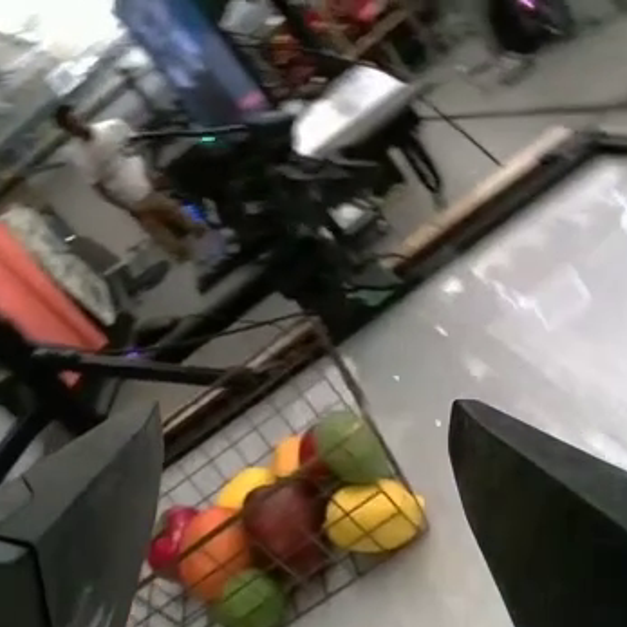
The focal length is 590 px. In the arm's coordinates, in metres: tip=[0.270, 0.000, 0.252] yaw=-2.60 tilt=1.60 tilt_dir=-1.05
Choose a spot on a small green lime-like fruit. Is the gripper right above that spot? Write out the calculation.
Small green lime-like fruit: at (252, 606)
Going straight down, the gripper lands: below the image
Offset right in the image ≈ -0.180 m
Offset up in the image ≈ 0.244 m
Image right, in the arm's axes = (cos(yaw), sin(yaw)) = (cos(-2.60), sin(-2.60)) = (-0.857, -0.516)
Image up, in the arm's axes = (-sin(yaw), cos(yaw)) = (0.516, -0.857)
Move = offset right × image right + offset up × image up = -0.180 × (-0.857, -0.516) + 0.244 × (0.516, -0.857) = (0.280, -0.116) m
New position = tip + move = (0.270, 0.000) + (0.280, -0.116) = (0.550, -0.116) m
Distance to move = √(0.280² + (-0.116)²) = 0.303 m
Lined up (within 0.02 m)? 0.303 ≥ 0.02, so no
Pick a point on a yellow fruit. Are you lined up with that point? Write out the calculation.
Yellow fruit: at (373, 512)
Going straight down, the gripper lands: below the image
Offset right in the image ≈ -0.068 m
Offset up in the image ≈ 0.254 m
Image right, in the arm's axes = (cos(yaw), sin(yaw)) = (cos(-2.60), sin(-2.60)) = (-0.857, -0.516)
Image up, in the arm's axes = (-sin(yaw), cos(yaw)) = (0.516, -0.857)
Move = offset right × image right + offset up × image up = -0.068 × (-0.857, -0.516) + 0.254 × (0.516, -0.857) = (0.189, -0.183) m
New position = tip + move = (0.270, 0.000) + (0.189, -0.183) = (0.459, -0.183) m
Distance to move = √(0.189² + (-0.183)²) = 0.263 m
Lined up (within 0.02 m)? 0.263 ≥ 0.02, so no
